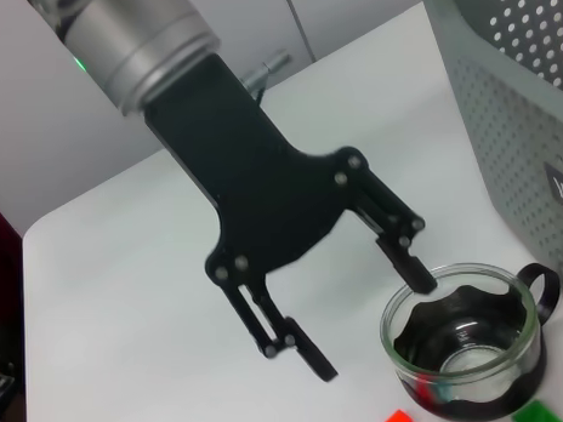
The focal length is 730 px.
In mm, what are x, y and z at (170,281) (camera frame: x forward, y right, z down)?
(561, -85, 55)

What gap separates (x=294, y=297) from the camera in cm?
49.1

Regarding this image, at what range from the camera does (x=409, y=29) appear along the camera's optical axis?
2.335 ft

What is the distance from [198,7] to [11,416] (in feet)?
1.627

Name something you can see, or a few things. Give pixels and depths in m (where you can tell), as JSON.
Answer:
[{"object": "storage bin", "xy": [539, 101], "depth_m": 0.285}, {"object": "glass teacup", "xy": [462, 343]}]

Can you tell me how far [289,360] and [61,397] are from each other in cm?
17.4

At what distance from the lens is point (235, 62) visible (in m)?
0.780

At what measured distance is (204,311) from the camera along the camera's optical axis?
518 mm

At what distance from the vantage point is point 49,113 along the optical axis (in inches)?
29.87

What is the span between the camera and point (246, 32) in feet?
2.510

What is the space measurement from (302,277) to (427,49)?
0.278 meters

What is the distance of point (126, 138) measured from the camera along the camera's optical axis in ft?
2.602

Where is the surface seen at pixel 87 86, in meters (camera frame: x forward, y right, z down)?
(0.753, -0.199, -0.128)

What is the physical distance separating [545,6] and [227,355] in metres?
0.291

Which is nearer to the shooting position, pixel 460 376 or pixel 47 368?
pixel 460 376

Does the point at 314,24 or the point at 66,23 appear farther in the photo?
the point at 314,24

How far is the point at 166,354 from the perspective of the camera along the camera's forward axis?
499 mm

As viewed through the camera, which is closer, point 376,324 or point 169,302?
point 376,324
